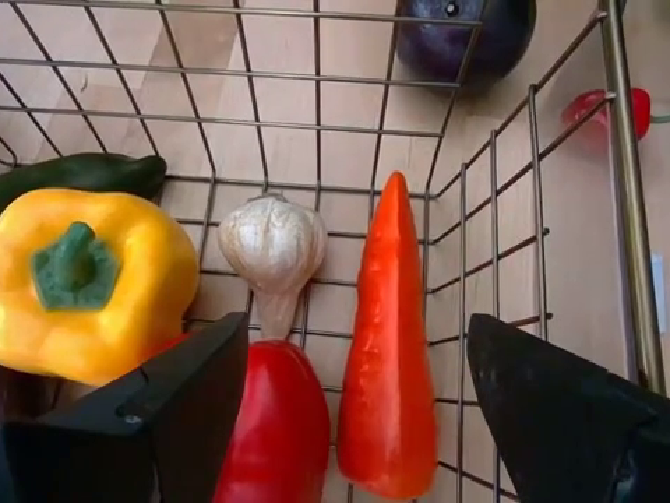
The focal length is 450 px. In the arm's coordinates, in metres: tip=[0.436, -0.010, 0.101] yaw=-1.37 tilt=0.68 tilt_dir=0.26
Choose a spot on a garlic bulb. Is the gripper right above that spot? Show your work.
Garlic bulb: pixel (271, 241)
Going straight down, the gripper lands at: (354, 366)
Gap right in the picture ≈ -0.034 m
Gap up in the picture ≈ 0.051 m
Picture right, in the arm's axes = (cos(yaw), sin(yaw)) = (cos(-1.37), sin(-1.37)) = (0.199, -0.980)
Picture up, in the arm's axes = (-sin(yaw), cos(yaw)) = (0.980, 0.199)
Move = gap right × picture right + gap up × picture up = -0.034 × (0.199, -0.980) + 0.051 × (0.980, 0.199) = (0.043, 0.043) m
New position = tip + move = (0.436, -0.010) + (0.043, 0.043) = (0.479, 0.033) m
Distance to move = √(0.043² + 0.043²) = 0.061 m
Lined up (within 0.02 m)? 0.061 ≥ 0.02, so no
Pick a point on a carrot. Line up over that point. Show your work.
Carrot: pixel (388, 348)
Going straight down, the gripper lands at: (354, 366)
Gap right in the picture ≈ 0.014 m
Gap up in the picture ≈ 0.006 m
Picture right, in the arm's axes = (cos(yaw), sin(yaw)) = (cos(-1.37), sin(-1.37)) = (0.199, -0.980)
Picture up, in the arm's axes = (-sin(yaw), cos(yaw)) = (0.980, 0.199)
Move = gap right × picture right + gap up × picture up = 0.014 × (0.199, -0.980) + 0.006 × (0.980, 0.199) = (0.009, -0.013) m
New position = tip + move = (0.436, -0.010) + (0.009, -0.013) = (0.445, -0.023) m
Distance to move = √(0.009² + (-0.013)²) = 0.016 m
Lined up to begin with (within 0.02 m)? 0.016 < 0.02, so yes
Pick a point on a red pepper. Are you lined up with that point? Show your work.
Red pepper: pixel (275, 428)
Going straight down, the gripper lands at: (354, 366)
Gap right in the picture ≈ -0.027 m
Gap up in the picture ≈ -0.022 m
Picture right, in the arm's axes = (cos(yaw), sin(yaw)) = (cos(-1.37), sin(-1.37)) = (0.199, -0.980)
Picture up, in the arm's axes = (-sin(yaw), cos(yaw)) = (0.980, 0.199)
Move = gap right × picture right + gap up × picture up = -0.027 × (0.199, -0.980) + (-0.022) × (0.980, 0.199) = (-0.027, 0.022) m
New position = tip + move = (0.436, -0.010) + (-0.027, 0.022) = (0.409, 0.012) m
Distance to move = √((-0.027)² + 0.022²) = 0.035 m
Lined up (within 0.02 m)? 0.035 ≥ 0.02, so no
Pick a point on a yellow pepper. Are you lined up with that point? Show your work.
Yellow pepper: pixel (78, 280)
Going straight down, the gripper lands at: (354, 366)
Gap right in the picture ≈ -0.095 m
Gap up in the picture ≈ 0.025 m
Picture right, in the arm's axes = (cos(yaw), sin(yaw)) = (cos(-1.37), sin(-1.37)) = (0.199, -0.980)
Picture up, in the arm's axes = (-sin(yaw), cos(yaw)) = (0.980, 0.199)
Move = gap right × picture right + gap up × picture up = -0.095 × (0.199, -0.980) + 0.025 × (0.980, 0.199) = (0.006, 0.098) m
New position = tip + move = (0.436, -0.010) + (0.006, 0.098) = (0.442, 0.088) m
Distance to move = √(0.006² + 0.098²) = 0.098 m
Lined up (within 0.02 m)? 0.098 ≥ 0.02, so no
